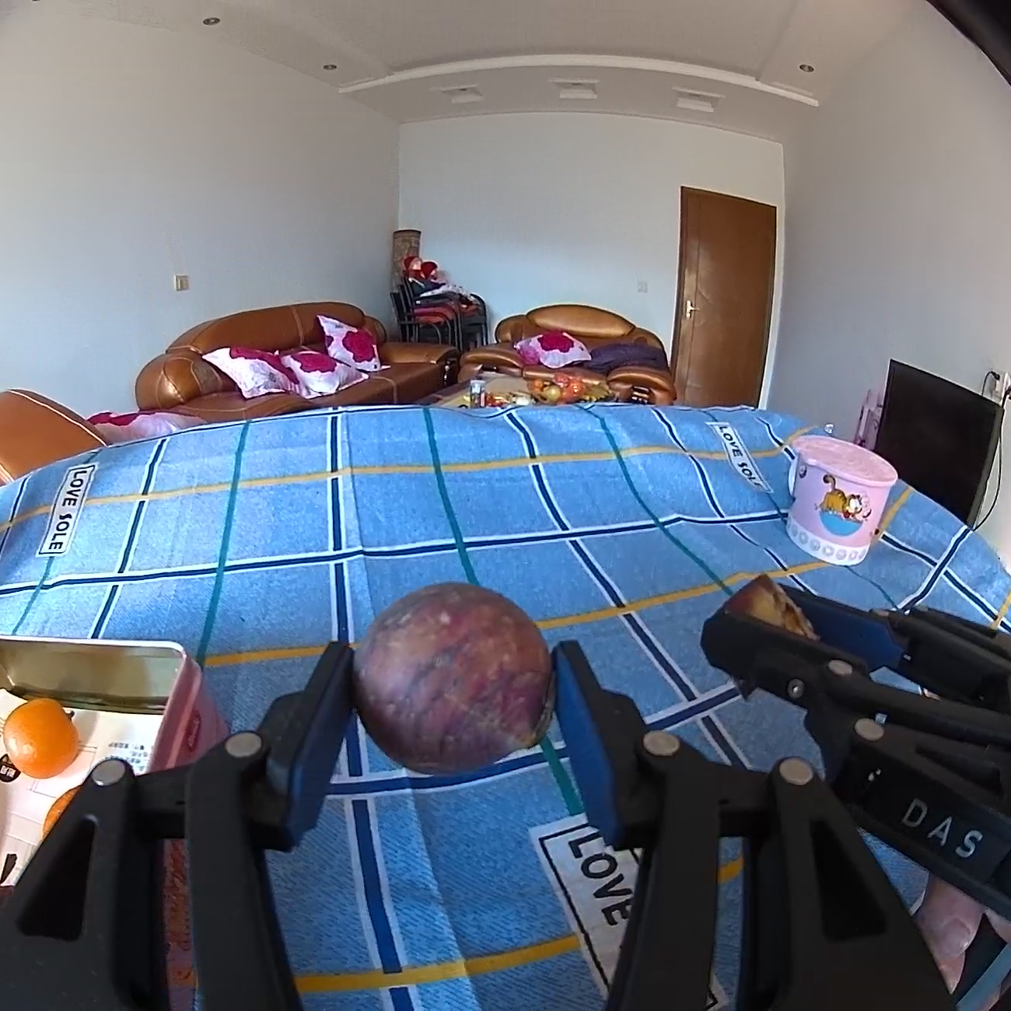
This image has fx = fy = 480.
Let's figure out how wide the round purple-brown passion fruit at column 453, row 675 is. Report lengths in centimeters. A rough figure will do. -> 5 centimeters.
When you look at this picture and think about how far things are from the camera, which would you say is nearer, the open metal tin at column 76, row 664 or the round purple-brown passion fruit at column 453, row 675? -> The round purple-brown passion fruit.
